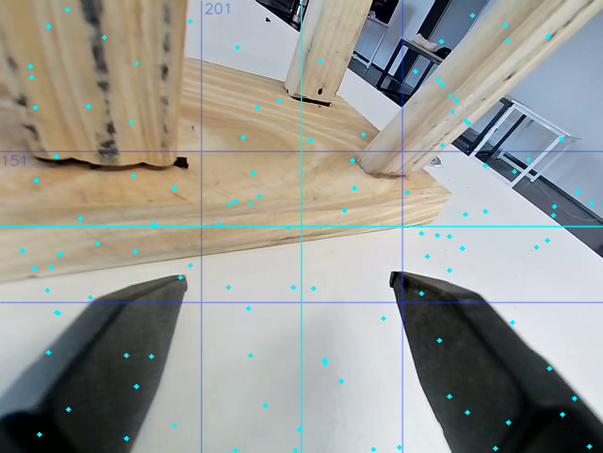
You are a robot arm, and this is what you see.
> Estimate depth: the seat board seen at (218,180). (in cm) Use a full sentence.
The seat board seen at (218,180) has a depth from the camera of 12.6 centimeters.
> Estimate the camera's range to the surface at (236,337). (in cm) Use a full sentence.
The surface at (236,337) appears at a camera distance of 10.5 centimeters.
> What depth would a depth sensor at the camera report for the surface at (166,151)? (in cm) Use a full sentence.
The camera is separated from the surface at (166,151) by 11.3 centimeters.
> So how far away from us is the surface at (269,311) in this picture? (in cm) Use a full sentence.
From where the picture was taken, the surface at (269,311) is about 11.6 centimeters away.
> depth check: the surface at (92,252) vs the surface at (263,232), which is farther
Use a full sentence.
Of the surface at (92,252) and the surface at (263,232), the more distant from the viewpoint is the surface at (263,232).
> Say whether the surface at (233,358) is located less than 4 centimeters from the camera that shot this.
No.
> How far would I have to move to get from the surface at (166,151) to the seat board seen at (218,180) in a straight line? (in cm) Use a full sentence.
The distance of the surface at (166,151) from the seat board seen at (218,180) is about 2.3 centimeters.
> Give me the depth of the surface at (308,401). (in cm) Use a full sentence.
From the viewpoint of this photo, the surface at (308,401) is 9.9 centimeters away.
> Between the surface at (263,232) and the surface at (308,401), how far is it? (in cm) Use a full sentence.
In the real scene, the surface at (308,401) and the surface at (263,232) are separated by 7.4 centimeters, point to point.
